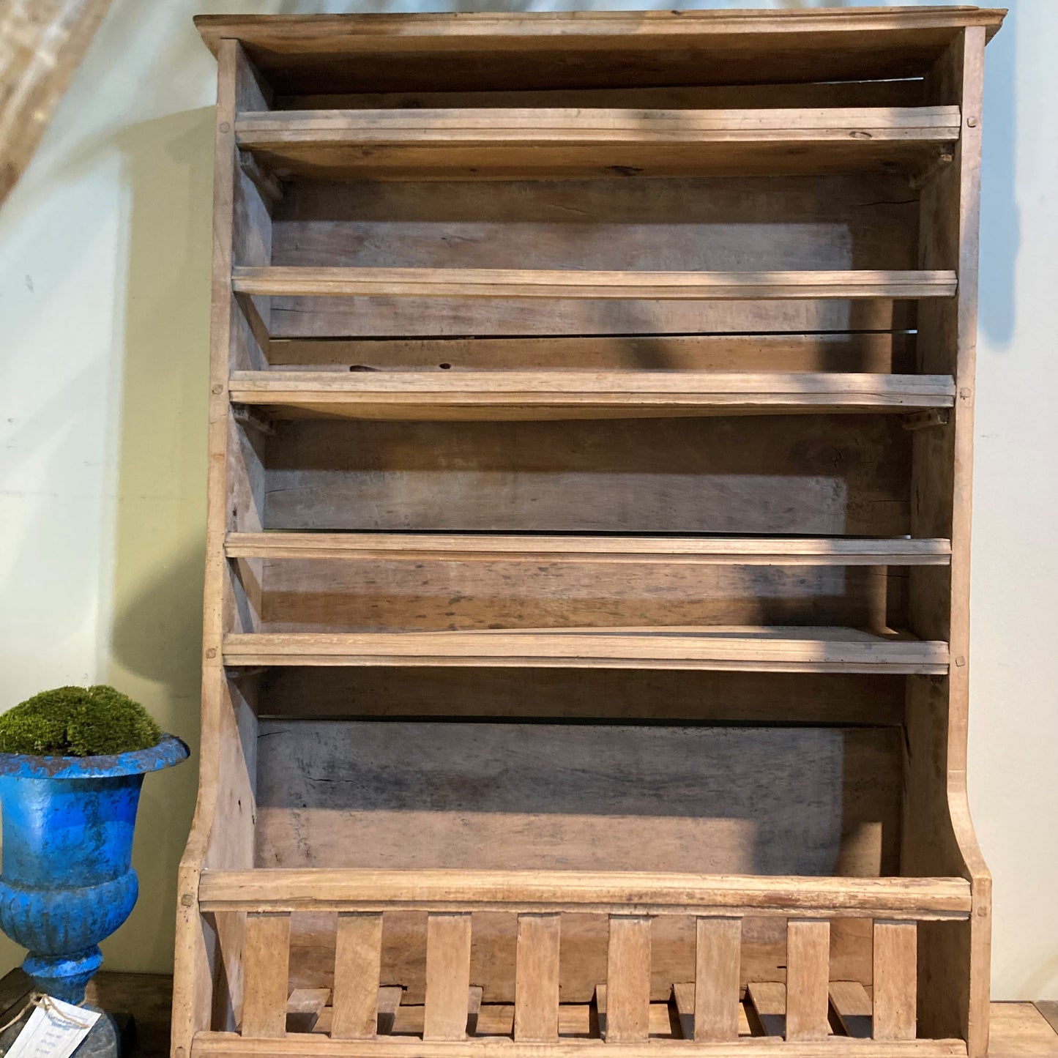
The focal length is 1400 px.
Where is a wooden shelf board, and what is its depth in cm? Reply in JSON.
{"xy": [575, 31], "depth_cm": 199.4}
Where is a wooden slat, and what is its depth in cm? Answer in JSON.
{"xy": [580, 894], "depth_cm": 187.5}
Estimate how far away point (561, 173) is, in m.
2.187
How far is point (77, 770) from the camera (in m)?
1.856
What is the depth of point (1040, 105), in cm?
223.0
